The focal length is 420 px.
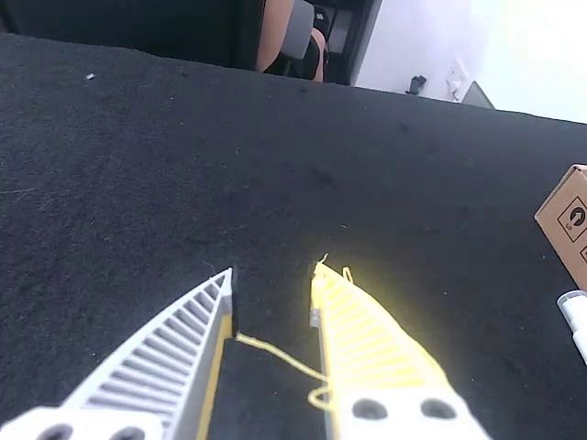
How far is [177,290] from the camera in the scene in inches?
9.01

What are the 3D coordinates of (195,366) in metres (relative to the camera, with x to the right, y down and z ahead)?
(-0.018, 0.031, 0.087)

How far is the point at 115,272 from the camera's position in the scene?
9.08 inches

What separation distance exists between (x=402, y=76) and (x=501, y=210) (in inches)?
64.73

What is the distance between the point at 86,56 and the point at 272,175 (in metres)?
0.221

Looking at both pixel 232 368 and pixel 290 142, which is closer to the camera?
pixel 232 368

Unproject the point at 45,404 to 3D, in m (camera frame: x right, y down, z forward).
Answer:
(-0.102, 0.081, 0.180)

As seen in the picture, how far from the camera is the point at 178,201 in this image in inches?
10.84

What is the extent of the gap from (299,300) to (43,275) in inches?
5.46

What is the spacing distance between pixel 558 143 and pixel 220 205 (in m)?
0.349

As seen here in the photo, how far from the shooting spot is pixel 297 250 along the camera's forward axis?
26.3 centimetres

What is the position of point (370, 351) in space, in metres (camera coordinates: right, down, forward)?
(0.020, 0.031, 0.095)

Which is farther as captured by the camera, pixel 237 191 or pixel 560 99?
pixel 560 99

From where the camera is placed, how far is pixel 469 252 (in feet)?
0.945

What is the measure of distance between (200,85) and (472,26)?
4.845ft

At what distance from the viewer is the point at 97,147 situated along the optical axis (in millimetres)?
301

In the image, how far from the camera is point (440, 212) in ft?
1.025

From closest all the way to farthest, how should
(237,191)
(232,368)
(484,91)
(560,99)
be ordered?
(232,368)
(237,191)
(560,99)
(484,91)

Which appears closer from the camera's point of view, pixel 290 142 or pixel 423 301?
pixel 423 301

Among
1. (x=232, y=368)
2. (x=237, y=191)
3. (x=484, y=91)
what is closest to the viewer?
(x=232, y=368)

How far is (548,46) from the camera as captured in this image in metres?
1.102

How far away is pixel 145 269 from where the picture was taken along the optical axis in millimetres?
236

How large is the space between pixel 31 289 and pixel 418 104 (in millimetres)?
367
